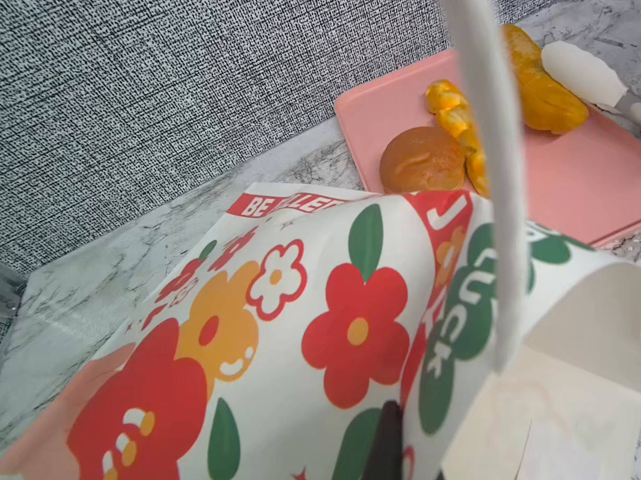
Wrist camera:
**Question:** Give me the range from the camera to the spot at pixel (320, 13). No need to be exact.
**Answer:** 48 cm.

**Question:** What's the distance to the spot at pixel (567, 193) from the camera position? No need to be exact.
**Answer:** 29 cm.

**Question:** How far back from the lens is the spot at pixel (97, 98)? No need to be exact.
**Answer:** 48 cm.

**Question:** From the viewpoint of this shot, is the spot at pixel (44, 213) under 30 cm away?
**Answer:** No.

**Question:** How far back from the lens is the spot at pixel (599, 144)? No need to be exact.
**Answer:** 31 cm.

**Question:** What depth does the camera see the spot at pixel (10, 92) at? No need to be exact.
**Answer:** 46 cm.

